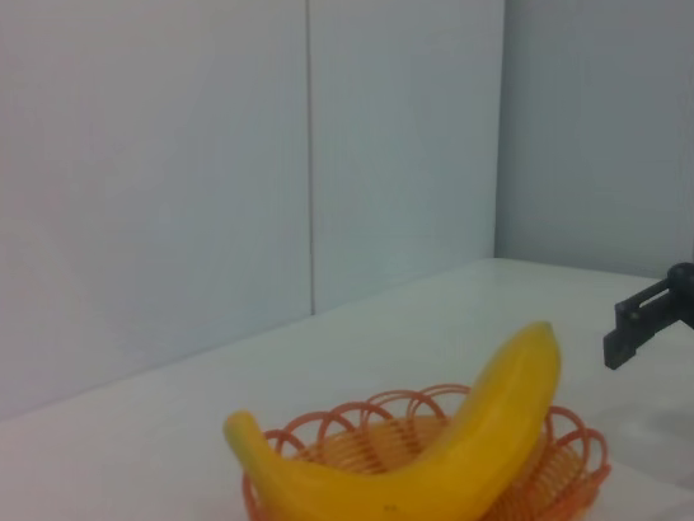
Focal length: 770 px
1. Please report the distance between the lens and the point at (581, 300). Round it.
~76 centimetres
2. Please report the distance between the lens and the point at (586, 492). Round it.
~32 centimetres
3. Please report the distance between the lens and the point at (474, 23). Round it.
~84 centimetres
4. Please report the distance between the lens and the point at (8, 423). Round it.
~47 centimetres
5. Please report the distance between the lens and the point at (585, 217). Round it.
~90 centimetres
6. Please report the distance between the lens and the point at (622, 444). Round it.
~44 centimetres
